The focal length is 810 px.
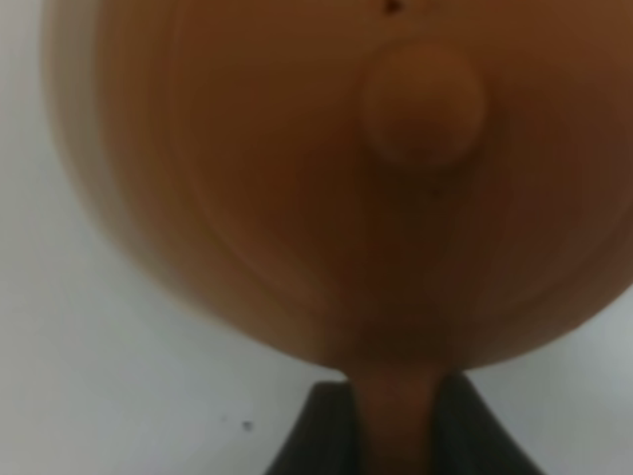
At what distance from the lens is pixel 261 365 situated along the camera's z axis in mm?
169

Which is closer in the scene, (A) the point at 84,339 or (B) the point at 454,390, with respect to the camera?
(B) the point at 454,390

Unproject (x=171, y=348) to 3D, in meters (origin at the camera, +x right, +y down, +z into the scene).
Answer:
(-0.029, 0.022, 0.165)

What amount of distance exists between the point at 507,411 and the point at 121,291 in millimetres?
87

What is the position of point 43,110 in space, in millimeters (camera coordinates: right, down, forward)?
(-49, -23, 150)

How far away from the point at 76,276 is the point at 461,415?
8.6 cm

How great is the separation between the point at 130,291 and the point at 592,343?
0.327 ft

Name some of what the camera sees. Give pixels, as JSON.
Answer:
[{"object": "loop handle", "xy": [395, 434]}]

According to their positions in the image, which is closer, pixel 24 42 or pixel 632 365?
pixel 24 42

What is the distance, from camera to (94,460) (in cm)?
16.7

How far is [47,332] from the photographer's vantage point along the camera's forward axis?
6.28 inches

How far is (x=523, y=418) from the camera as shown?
182mm

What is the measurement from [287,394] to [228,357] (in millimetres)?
15

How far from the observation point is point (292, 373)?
171mm

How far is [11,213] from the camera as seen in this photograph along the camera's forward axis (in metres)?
0.153

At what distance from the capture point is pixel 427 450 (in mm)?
109

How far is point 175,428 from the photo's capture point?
0.552ft

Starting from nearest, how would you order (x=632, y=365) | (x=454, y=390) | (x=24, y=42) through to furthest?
(x=454, y=390) → (x=24, y=42) → (x=632, y=365)
